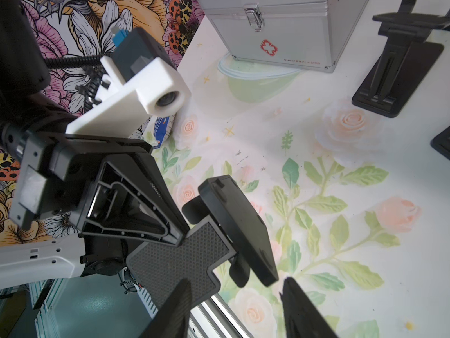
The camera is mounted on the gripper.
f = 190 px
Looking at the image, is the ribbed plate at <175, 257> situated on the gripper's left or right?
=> left
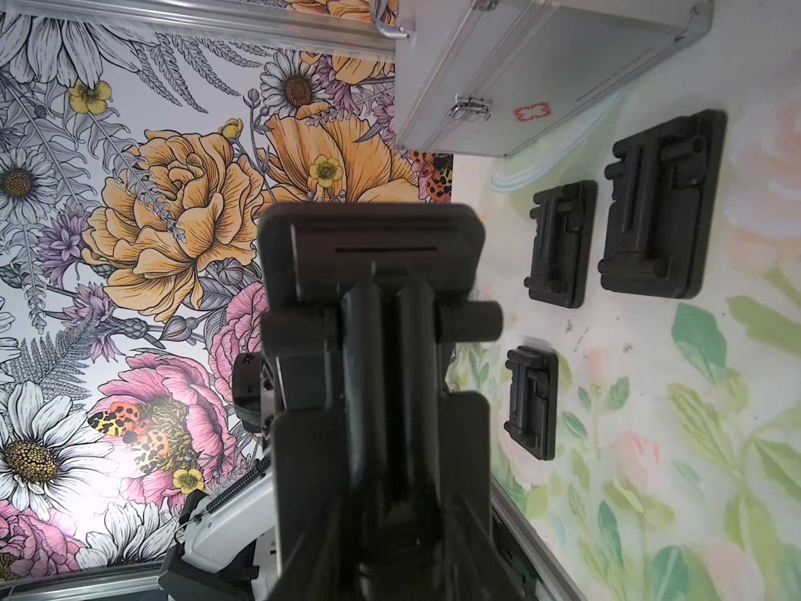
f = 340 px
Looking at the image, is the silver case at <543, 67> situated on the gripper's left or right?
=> right
